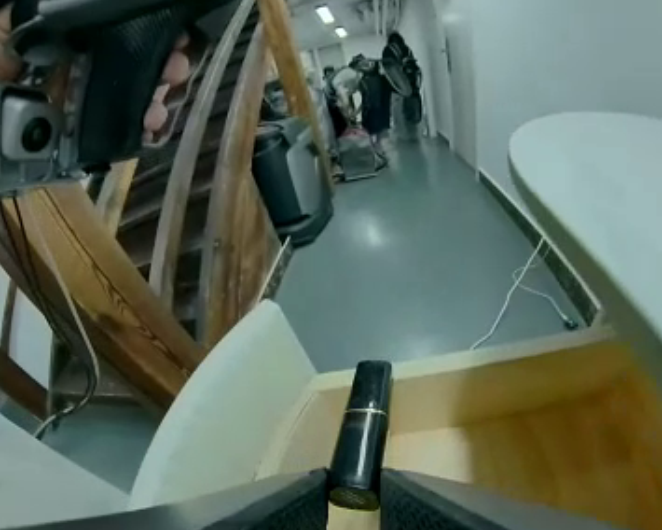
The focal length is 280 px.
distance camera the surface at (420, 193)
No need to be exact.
2.1 metres.

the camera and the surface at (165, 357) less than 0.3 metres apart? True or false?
False.

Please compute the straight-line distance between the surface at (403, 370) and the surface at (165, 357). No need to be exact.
0.6 metres.

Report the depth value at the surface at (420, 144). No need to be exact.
3.4 metres.

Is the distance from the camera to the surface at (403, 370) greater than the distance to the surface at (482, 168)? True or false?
False.

